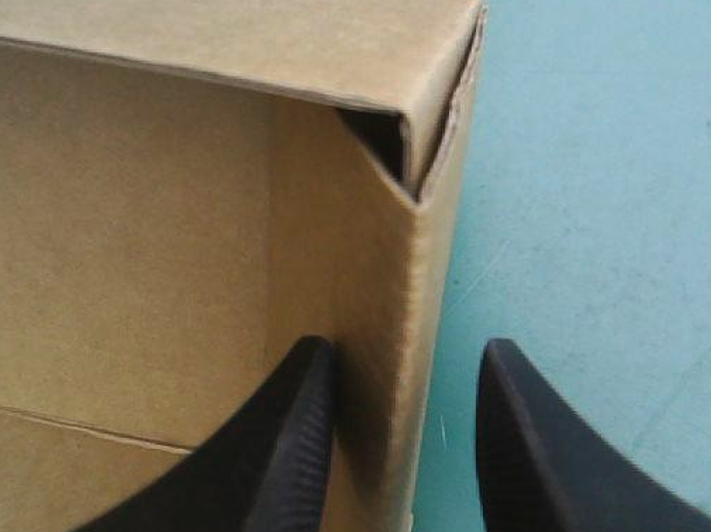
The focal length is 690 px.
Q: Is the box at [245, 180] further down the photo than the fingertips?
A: No.
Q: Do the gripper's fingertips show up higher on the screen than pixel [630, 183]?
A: No.
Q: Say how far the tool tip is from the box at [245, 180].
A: 3 inches.
